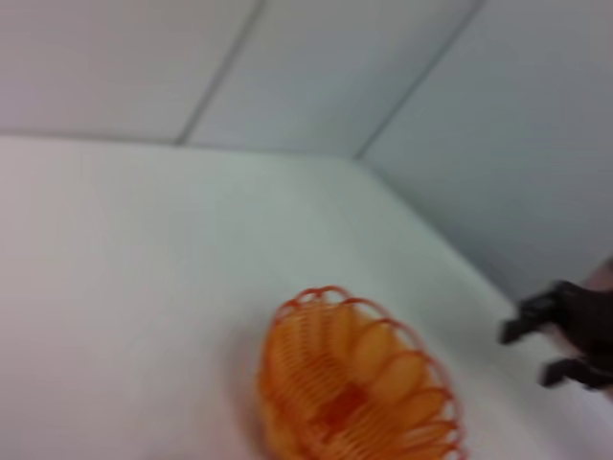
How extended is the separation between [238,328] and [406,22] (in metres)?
0.45

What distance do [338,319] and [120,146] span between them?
231mm

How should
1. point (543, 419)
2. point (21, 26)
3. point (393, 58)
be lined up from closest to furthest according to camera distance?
point (21, 26) → point (543, 419) → point (393, 58)

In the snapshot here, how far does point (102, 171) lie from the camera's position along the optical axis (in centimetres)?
43.6

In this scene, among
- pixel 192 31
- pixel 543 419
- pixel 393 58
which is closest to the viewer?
pixel 192 31

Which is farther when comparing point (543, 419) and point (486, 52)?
point (486, 52)

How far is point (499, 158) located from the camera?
2.588 ft

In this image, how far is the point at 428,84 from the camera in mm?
827

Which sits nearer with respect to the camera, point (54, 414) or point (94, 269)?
point (54, 414)

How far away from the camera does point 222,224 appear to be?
1.577 ft

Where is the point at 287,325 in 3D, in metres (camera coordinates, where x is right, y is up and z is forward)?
(-0.008, -0.060, 0.377)

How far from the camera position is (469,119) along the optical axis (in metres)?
0.80

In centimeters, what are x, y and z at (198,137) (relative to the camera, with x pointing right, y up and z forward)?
(-9.7, 9.1, 55.9)

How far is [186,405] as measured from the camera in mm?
313

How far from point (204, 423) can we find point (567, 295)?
0.31 m

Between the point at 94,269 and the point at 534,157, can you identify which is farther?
the point at 534,157

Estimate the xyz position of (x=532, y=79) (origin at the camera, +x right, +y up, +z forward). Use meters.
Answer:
(0.298, 0.198, 0.757)

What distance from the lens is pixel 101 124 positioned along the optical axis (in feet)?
1.49

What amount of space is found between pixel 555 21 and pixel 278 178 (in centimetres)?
41.4

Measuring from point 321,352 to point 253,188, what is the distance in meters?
0.23

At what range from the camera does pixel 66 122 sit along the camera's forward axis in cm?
43.0

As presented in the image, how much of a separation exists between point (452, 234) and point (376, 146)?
17.2 cm

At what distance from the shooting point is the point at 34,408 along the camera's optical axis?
26.1cm
